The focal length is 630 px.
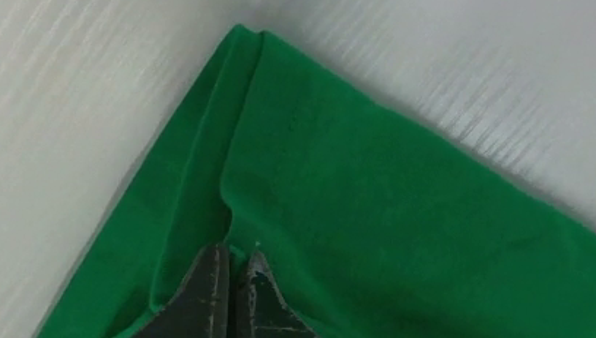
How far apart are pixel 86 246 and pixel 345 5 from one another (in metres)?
0.116

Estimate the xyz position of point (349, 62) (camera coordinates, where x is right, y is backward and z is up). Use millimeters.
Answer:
(15, -194, 32)

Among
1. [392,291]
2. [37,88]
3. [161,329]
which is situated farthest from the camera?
[392,291]

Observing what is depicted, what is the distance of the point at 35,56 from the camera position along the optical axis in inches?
7.40

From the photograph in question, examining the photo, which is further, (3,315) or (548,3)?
(3,315)

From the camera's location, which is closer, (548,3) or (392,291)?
(548,3)

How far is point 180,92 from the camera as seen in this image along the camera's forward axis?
0.639 feet

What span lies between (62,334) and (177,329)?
0.490 feet

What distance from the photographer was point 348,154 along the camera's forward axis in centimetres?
20.1

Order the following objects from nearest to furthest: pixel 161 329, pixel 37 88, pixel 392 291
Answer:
pixel 161 329
pixel 37 88
pixel 392 291

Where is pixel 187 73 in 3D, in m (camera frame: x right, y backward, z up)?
(-0.034, -0.193, 0.029)

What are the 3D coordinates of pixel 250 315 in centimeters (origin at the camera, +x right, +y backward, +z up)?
(-0.8, -10.2, -2.4)

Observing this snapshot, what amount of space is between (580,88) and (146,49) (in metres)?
0.132

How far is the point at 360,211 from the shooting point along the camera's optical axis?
0.679ft

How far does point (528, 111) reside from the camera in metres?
0.203

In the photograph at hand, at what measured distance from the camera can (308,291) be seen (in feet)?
0.707

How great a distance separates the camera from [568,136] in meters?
0.206

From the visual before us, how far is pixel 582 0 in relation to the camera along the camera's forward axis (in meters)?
0.192

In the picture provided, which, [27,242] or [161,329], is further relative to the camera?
[27,242]

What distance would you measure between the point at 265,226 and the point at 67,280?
0.242 feet

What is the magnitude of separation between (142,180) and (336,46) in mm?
75

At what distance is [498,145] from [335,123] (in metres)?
0.053

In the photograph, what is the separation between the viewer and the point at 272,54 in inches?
7.48
